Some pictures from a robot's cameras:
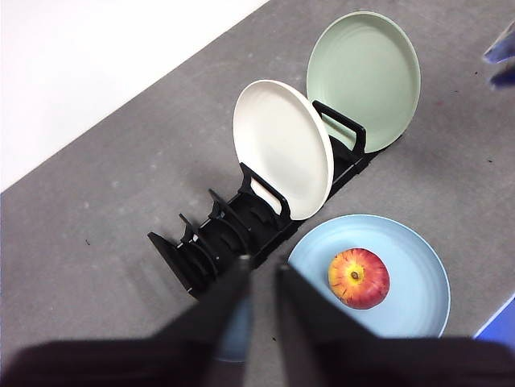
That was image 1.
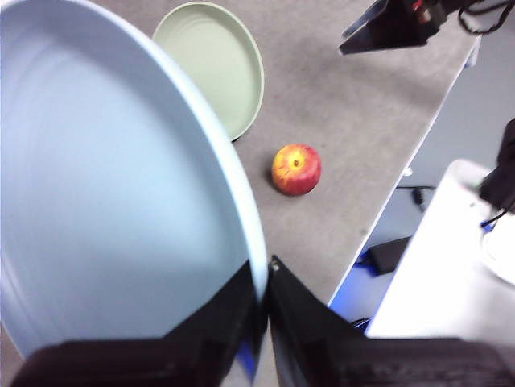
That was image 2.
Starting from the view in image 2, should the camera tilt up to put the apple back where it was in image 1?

yes

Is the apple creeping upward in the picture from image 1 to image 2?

yes

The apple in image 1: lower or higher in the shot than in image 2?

lower

